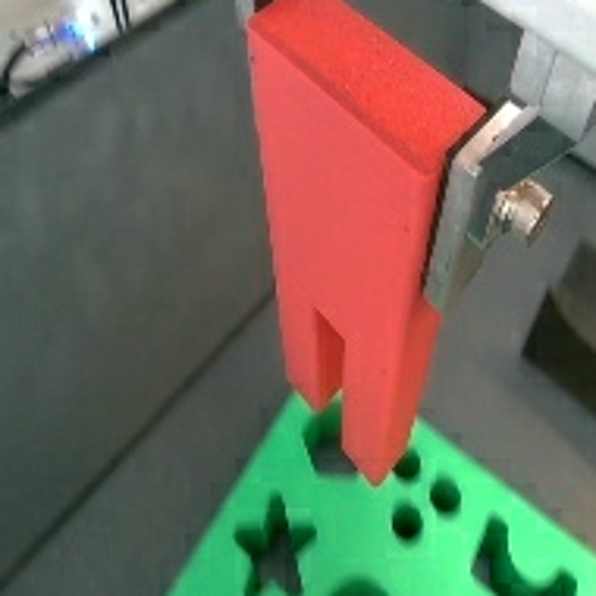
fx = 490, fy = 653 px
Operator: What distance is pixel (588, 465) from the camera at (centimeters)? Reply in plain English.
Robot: Measured from the camera, pixel (588, 465) is 39.6 centimeters away.
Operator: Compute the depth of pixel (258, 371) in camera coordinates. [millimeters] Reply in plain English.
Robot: Pixel (258, 371) is at a depth of 456 millimeters.
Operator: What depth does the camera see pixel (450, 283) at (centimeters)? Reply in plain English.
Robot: The depth of pixel (450, 283) is 12.6 centimeters.
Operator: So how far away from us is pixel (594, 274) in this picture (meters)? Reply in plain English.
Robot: Along the camera's viewing axis, pixel (594, 274) is 0.457 meters out.
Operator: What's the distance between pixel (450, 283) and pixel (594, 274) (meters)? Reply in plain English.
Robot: The Euclidean distance from pixel (450, 283) to pixel (594, 274) measures 0.413 meters.
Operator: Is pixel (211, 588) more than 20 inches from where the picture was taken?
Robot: No.
